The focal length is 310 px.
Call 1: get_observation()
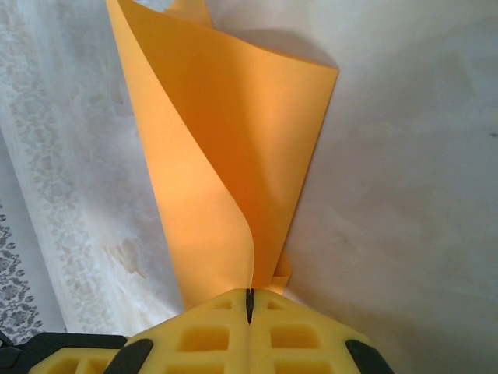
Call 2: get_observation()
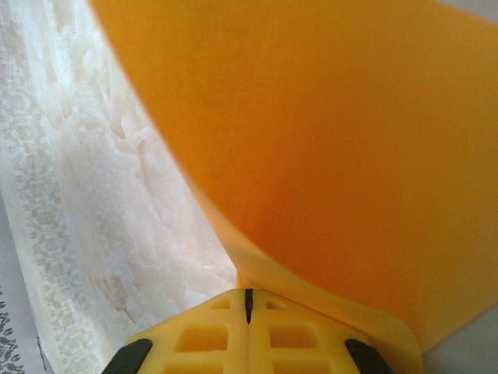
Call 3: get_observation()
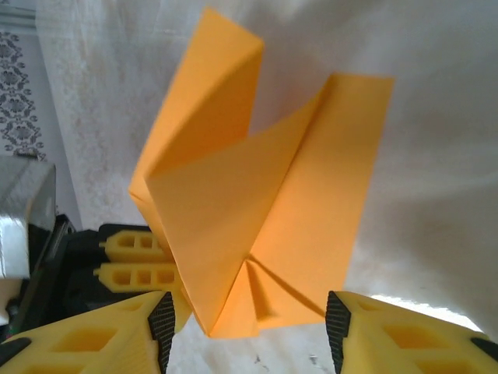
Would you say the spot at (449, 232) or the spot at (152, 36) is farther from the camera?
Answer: the spot at (152, 36)
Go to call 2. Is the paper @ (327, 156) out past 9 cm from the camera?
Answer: nope
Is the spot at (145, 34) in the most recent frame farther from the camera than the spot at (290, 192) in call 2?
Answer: yep
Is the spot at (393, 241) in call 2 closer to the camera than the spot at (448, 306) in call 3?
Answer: yep
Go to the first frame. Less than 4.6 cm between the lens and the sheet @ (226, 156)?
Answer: nope
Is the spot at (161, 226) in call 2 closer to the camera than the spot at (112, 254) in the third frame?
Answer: yep
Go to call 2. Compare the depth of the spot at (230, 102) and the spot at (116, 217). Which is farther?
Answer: the spot at (116, 217)
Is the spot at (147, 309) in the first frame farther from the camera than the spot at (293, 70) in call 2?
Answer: yep
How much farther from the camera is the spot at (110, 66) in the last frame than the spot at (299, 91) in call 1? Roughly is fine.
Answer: 23 cm
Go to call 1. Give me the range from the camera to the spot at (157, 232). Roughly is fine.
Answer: about 17 cm
